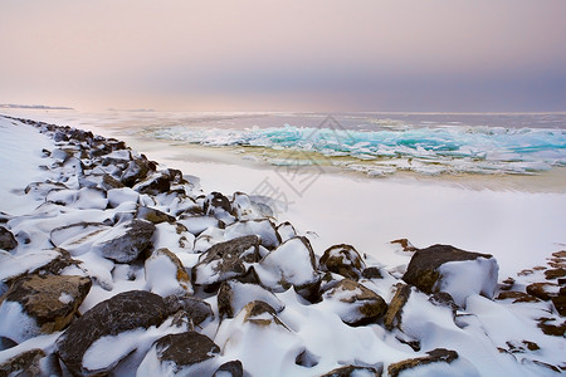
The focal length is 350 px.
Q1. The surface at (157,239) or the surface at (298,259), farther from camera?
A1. The surface at (157,239)

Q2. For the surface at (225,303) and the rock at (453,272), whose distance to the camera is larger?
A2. The rock at (453,272)

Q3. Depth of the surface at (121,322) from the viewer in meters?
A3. Roughly 1.62 m

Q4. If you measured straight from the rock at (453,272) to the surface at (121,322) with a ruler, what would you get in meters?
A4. Roughly 1.96 m

